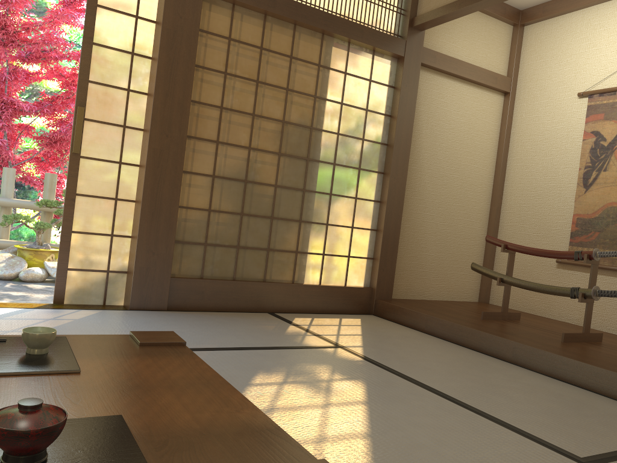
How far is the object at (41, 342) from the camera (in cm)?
125.9
